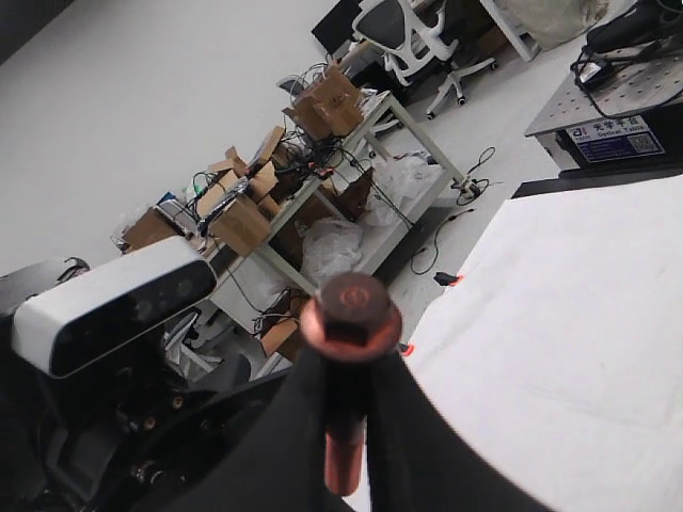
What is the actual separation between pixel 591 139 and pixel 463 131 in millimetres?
2888

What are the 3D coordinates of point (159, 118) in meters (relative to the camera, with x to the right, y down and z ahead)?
(-1.426, -0.877, 4.021)

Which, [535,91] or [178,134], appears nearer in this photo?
[535,91]

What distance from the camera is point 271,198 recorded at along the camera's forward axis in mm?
2393

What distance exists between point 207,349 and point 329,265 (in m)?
1.218

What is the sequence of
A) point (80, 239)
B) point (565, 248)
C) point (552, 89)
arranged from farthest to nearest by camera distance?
point (80, 239)
point (552, 89)
point (565, 248)

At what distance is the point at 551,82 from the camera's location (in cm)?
310.1

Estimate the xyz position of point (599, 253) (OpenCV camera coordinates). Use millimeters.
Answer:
(291, 22, 607)

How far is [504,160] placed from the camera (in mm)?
2808

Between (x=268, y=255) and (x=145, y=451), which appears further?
(x=268, y=255)

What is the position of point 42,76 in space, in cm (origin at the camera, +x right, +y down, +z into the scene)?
(-220.2, -114.1, 382.6)

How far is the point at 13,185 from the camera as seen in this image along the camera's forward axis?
12.357ft

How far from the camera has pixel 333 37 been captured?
4556 millimetres

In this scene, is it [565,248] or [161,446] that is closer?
[161,446]

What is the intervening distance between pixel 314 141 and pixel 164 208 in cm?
117.8

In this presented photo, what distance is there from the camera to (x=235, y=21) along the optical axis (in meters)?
4.274

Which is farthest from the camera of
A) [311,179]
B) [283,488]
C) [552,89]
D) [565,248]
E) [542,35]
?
[542,35]

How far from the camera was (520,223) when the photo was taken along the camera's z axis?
0.770 meters

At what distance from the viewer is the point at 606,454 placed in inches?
17.01

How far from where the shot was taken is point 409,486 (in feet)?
0.231

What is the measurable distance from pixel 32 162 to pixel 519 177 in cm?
334.2

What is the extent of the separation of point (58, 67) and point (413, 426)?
14.737 ft

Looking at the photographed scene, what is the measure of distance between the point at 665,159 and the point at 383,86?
4249mm
